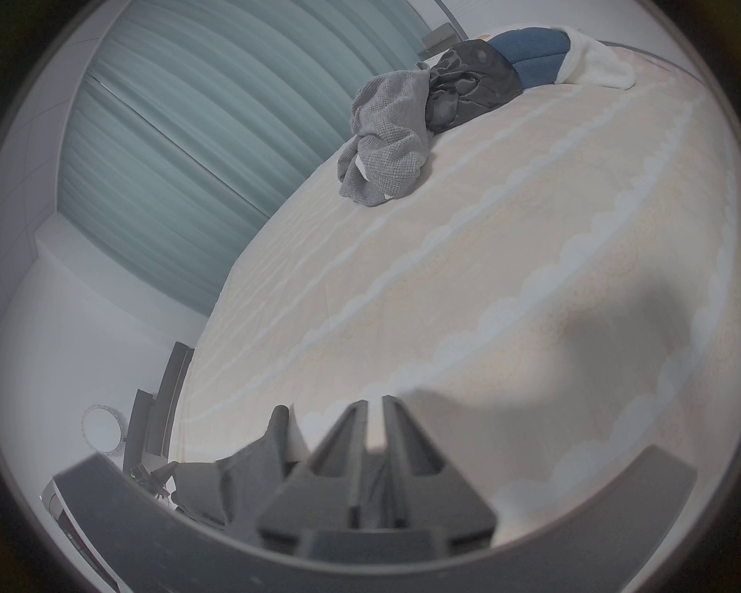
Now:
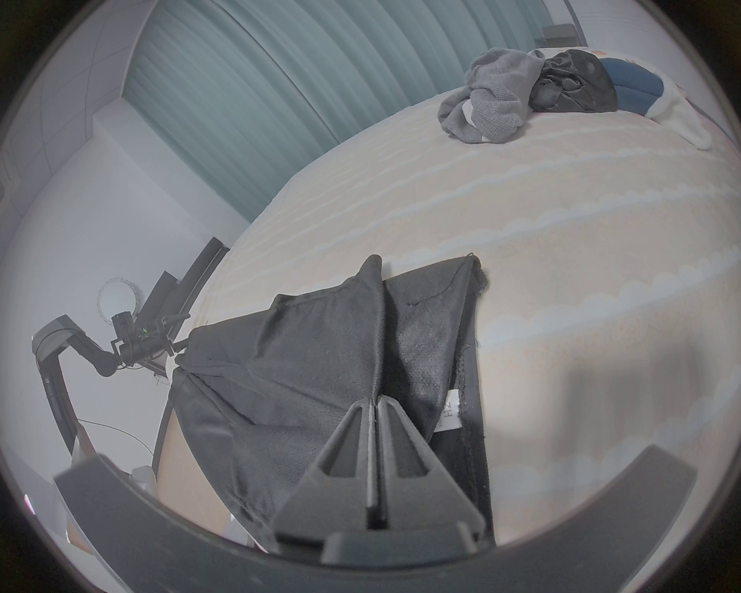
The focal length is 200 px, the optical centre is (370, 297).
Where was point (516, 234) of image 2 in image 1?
[451, 370]
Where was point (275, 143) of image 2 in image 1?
[209, 234]
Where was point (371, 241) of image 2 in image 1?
[294, 384]
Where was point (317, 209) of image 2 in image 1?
[248, 321]
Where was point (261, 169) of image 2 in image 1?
[203, 262]
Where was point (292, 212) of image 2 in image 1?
[231, 319]
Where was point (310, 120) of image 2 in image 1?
[236, 203]
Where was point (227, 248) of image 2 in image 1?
[192, 350]
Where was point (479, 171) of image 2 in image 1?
[389, 254]
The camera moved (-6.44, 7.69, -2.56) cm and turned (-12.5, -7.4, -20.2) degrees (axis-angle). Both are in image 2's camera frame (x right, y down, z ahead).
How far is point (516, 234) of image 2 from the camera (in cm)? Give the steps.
In image 1: (451, 370)
Lens distortion: too large to triangulate
Estimated depth ≈ 12.3 cm
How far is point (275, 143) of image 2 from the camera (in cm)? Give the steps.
In image 1: (209, 234)
Lens distortion: too large to triangulate
Estimated depth ≈ 136.5 cm
